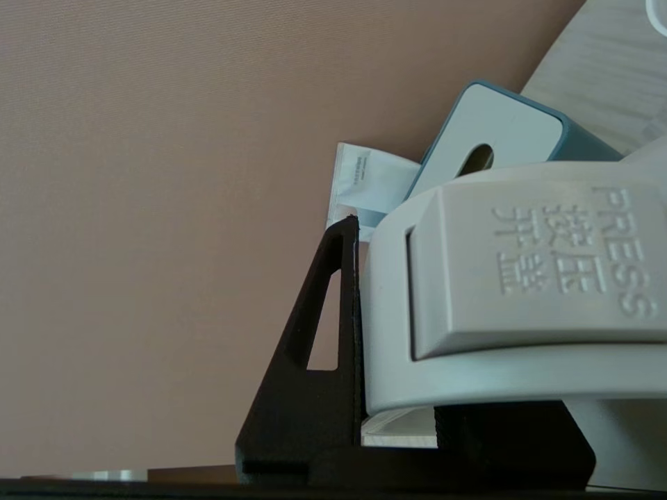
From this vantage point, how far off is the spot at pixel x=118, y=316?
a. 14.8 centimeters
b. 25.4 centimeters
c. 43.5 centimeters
c
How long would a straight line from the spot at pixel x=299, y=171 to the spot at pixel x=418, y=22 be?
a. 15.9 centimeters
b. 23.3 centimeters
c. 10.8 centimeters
a
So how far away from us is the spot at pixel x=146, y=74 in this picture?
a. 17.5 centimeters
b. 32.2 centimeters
b
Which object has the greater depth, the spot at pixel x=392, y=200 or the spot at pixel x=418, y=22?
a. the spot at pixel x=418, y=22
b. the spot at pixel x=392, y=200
b
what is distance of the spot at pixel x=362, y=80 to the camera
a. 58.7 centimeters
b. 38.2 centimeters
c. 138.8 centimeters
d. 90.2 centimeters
b
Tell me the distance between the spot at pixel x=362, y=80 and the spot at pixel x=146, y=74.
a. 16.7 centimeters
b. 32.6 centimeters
a
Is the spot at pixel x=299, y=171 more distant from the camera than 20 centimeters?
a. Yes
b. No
a
